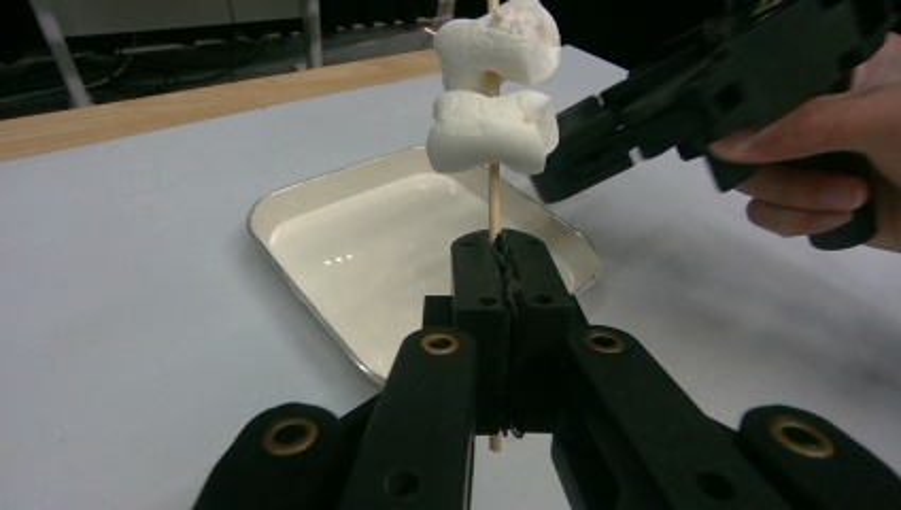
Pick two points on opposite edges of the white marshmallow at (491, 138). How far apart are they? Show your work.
Physical span ~ 1.4 cm
Endpoints: (491, 98), (491, 162)
Apparent span = 162 - 98 = 64 px
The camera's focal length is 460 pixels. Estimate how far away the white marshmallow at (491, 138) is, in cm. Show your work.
Depth = focal length * physical span / apparent span = 460 * 1.4 / 64 = 10.1 cm
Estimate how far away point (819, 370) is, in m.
0.240
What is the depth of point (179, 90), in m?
1.593
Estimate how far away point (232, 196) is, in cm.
27.9
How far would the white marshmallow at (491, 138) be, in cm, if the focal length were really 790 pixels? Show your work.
Depth = focal length * physical span / apparent span = 790 * 1.4 / 64 = 17.3 cm
